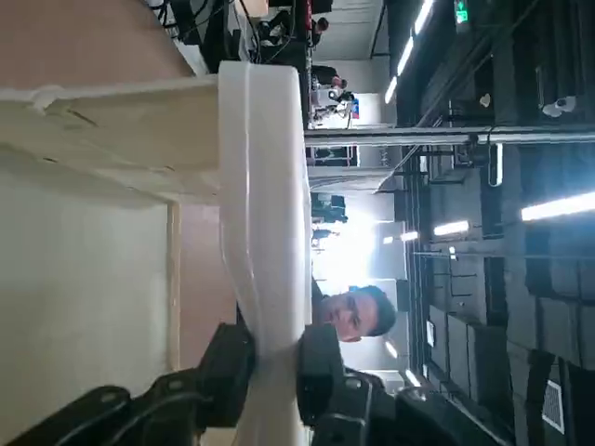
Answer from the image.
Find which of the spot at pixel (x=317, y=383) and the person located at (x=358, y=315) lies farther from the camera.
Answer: the person located at (x=358, y=315)
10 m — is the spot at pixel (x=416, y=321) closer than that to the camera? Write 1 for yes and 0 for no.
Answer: 1
